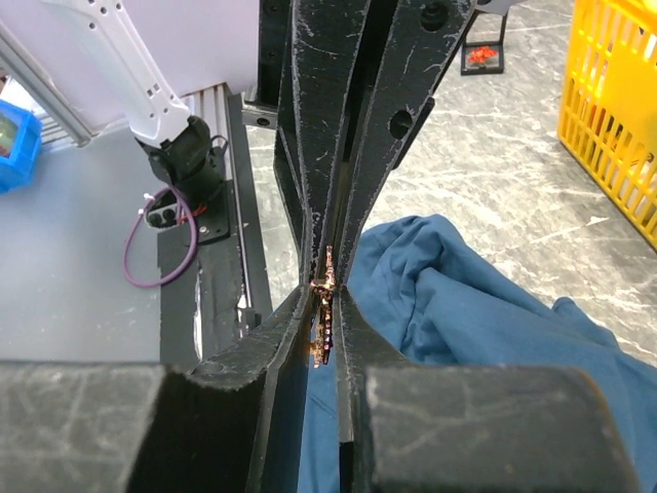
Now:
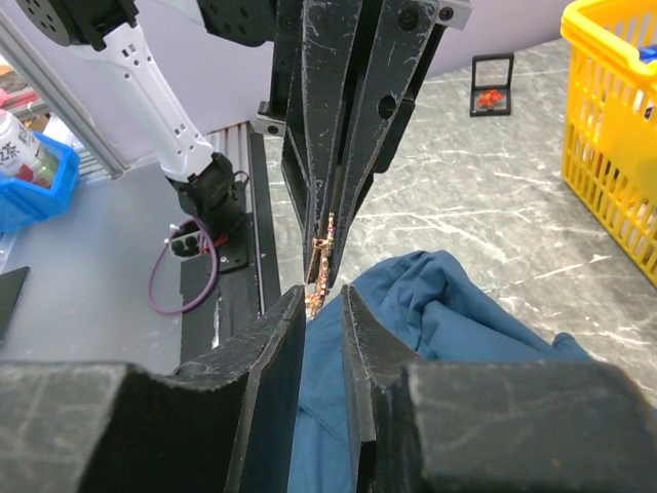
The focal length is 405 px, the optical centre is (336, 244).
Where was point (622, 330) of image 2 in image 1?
[621, 293]
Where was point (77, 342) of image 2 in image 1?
[48, 321]
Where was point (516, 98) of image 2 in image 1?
[509, 55]
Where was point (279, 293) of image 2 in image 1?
[264, 265]
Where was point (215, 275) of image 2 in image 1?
[194, 246]
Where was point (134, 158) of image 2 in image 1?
[103, 124]
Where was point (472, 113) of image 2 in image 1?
[463, 71]
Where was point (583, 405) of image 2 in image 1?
on the gripper
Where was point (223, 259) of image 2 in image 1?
[202, 229]
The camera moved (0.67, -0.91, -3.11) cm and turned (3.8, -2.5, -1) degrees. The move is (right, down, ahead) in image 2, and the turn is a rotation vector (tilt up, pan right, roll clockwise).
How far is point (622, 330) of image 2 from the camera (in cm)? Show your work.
In image 1: (621, 293)
Lens distortion: small
Corrected for the turn = (621, 293) rotated by (-3.8, 2.5, 1) degrees = (650, 328)
Parallax in x = 650 - 622 = 28 px
Pixels from centre = 650 - 336 = 314 px
Depth = (focal length * move right - pixels from centre * move ahead) / parallax = (405 * 0.67 - 314 * (-3.11)) / 28 = (271.35 - (-976.54)) / 28 = 1247.89 / 28 = 44.6 cm
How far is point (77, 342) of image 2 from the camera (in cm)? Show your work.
In image 1: (48, 321)
Lens distortion: small
Corrected for the turn = (48, 321) rotated by (-3.8, 2.5, 1) degrees = (68, 342)
Parallax in x = 68 - 77 = -9 px, too small to triangulate
Depth: about 61.0 cm
